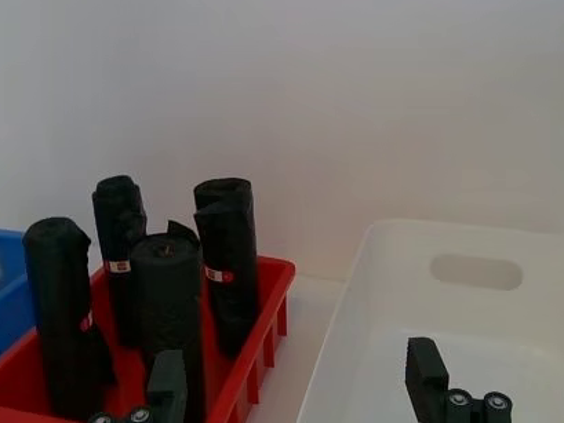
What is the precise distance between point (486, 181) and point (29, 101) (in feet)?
1.698

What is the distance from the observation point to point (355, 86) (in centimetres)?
52.0

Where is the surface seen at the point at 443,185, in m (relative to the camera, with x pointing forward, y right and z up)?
(0.534, 0.159, 0.026)

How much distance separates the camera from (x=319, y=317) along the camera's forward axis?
55.1 cm

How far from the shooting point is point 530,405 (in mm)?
422

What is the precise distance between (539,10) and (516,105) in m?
0.082

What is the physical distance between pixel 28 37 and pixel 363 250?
449 mm

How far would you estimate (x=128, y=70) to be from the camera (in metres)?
0.583

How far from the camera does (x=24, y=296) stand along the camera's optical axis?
494mm

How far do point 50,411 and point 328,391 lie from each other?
22.4cm

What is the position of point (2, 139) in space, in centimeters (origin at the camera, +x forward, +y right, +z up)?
(67.0, -34.8, 8.9)

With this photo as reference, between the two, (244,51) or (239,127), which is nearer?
(244,51)

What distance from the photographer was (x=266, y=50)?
0.531m

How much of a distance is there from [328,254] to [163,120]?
23.5 cm

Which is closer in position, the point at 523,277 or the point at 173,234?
the point at 173,234

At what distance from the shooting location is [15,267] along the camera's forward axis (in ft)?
1.879

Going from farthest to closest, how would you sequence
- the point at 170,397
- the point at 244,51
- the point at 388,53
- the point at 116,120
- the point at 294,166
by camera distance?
the point at 116,120 > the point at 294,166 > the point at 244,51 > the point at 388,53 > the point at 170,397

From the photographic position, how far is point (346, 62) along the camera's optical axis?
1.684 feet

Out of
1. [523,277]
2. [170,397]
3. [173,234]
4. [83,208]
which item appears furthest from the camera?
[83,208]

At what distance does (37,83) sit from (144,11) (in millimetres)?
168

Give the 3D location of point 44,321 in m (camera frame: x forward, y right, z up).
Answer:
(0.380, -0.165, -0.077)

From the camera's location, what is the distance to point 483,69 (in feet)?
1.573
